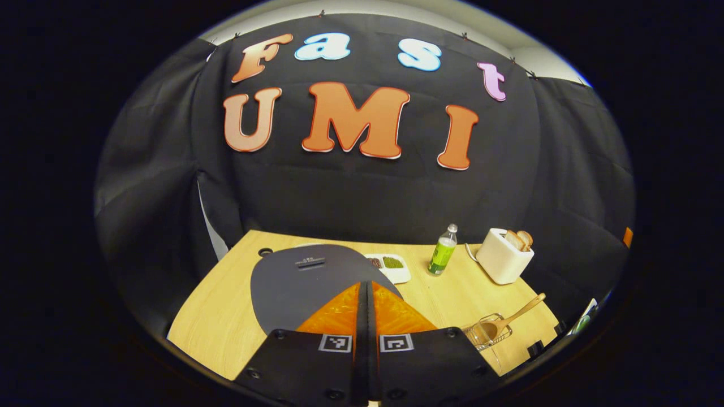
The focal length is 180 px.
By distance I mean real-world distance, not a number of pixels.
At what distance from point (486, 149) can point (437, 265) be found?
0.605 metres

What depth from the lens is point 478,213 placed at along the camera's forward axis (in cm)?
76.2

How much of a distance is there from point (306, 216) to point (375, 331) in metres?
0.731

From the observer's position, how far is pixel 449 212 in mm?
761

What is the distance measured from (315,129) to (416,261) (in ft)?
2.248

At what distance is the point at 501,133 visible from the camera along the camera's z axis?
59.3 centimetres

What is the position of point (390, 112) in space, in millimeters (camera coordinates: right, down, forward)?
(103, -396, 577)

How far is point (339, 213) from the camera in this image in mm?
757

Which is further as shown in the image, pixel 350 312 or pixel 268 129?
pixel 268 129

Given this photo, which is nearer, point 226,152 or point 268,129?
point 268,129

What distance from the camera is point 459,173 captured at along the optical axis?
2.240 ft

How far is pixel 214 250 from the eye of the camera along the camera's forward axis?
82.3 cm

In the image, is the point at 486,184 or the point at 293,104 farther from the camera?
the point at 486,184

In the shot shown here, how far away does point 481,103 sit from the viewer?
540 millimetres

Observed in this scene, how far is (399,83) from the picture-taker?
525 mm

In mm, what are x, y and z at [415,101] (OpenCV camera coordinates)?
(201, -457, 556)

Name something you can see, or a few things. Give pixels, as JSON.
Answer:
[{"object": "dark grey rice cooker", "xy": [294, 280]}, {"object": "clear chopstick holder", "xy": [506, 320]}]

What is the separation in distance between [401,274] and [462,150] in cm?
60.5
